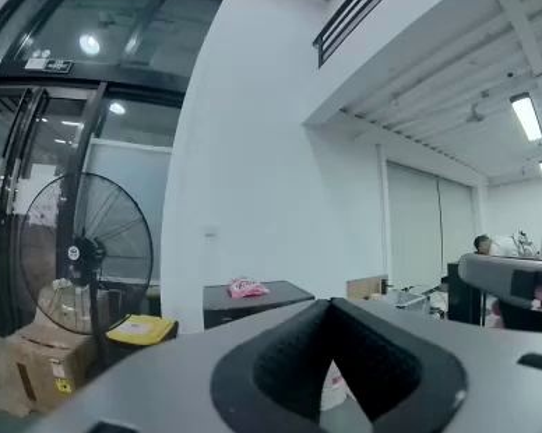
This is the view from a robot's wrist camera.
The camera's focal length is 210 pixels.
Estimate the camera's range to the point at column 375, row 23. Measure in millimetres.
~989 mm.

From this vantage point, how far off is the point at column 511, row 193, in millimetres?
~2922 mm.

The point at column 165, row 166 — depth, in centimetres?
~198.6 cm.

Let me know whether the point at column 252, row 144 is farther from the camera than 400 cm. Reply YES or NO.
NO.

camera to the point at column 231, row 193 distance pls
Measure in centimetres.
~183.3 cm.

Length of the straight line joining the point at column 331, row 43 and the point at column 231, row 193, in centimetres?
~201.1 cm.

